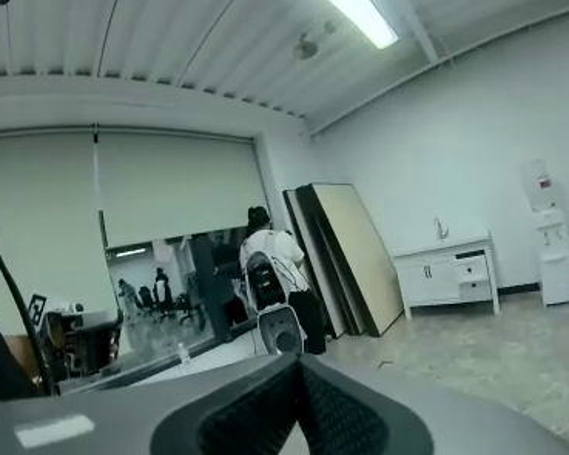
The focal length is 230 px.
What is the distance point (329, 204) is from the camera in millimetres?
2621

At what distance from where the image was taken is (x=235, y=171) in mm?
2696

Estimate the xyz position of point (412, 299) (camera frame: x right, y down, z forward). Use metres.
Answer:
(1.411, 0.798, 2.282)

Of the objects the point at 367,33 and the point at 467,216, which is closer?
the point at 367,33

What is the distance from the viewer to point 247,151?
2.90 meters

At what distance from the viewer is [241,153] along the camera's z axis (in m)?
2.82

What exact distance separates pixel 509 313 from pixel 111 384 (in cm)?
355.5

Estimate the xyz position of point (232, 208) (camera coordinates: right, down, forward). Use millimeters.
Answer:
(-578, -205, 2556)

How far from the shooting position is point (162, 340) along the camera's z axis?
183.4 cm

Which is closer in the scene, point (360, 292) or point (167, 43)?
point (167, 43)

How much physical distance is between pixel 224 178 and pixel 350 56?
6.317 feet

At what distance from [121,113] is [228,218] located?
1.46 metres

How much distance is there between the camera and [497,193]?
6.321 feet

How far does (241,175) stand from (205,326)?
1717 millimetres

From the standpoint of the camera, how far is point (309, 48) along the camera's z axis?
1.56 metres

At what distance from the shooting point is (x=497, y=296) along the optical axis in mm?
1661
